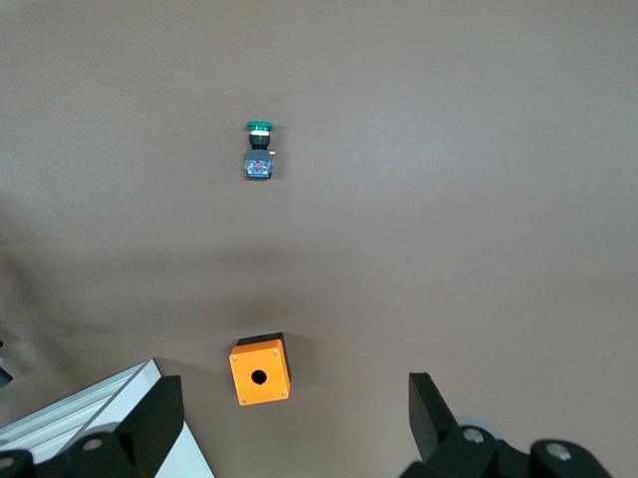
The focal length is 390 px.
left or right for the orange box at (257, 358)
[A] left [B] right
[A]
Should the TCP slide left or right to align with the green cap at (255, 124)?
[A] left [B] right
[A]
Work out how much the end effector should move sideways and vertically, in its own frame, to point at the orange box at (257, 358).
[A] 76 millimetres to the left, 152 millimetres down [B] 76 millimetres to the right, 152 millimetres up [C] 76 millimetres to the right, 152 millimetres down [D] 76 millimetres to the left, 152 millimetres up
[A]
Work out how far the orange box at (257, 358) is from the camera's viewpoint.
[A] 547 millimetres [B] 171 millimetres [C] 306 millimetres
[A]
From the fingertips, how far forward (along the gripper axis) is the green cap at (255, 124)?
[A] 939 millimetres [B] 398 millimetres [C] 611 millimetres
[B]
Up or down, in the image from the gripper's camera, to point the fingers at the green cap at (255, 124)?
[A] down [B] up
[B]
